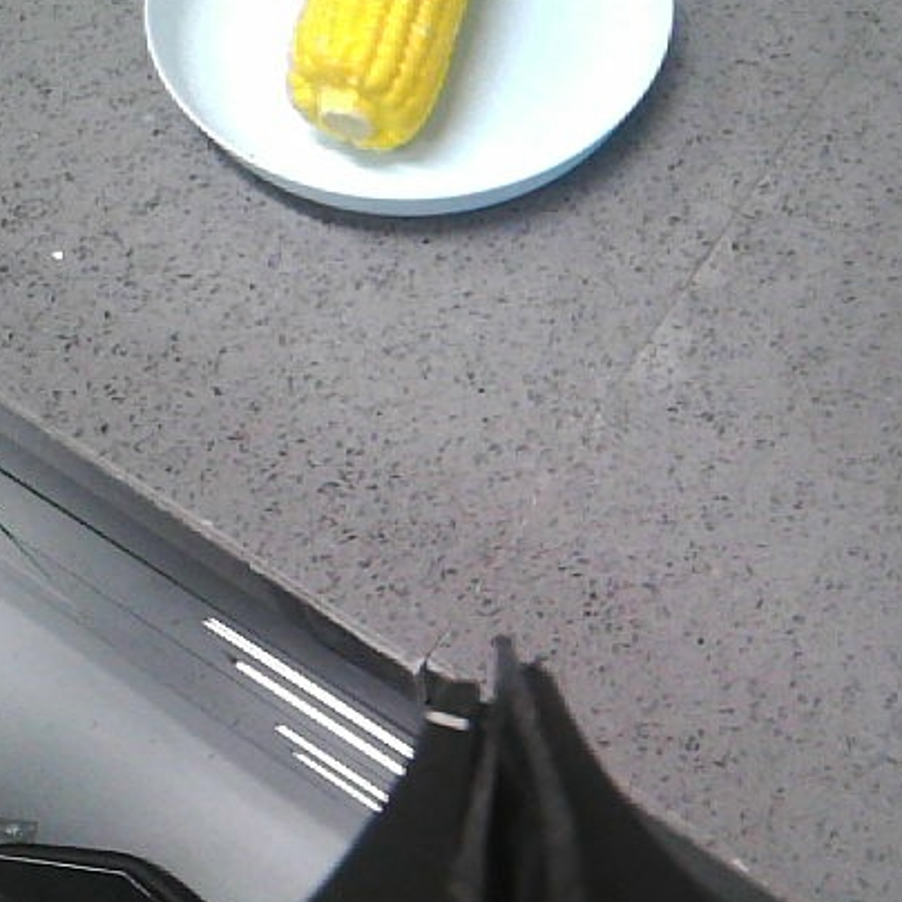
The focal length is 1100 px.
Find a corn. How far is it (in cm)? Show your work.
Position in the image: (376, 39)
Endpoints: (302, 14), (450, 58)
Span in the image = √((450 - 302)² + (58 - 14)²) = 154 px
True span ≈ 4.9 cm
Distance = focal length × true span / span in the image = 1100 × 4.9 / 154 = 35.0 cm
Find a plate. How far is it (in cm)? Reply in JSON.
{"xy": [563, 39], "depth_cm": 40.5}
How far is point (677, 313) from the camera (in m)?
0.354
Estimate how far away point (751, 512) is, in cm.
32.3
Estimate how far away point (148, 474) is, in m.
0.325
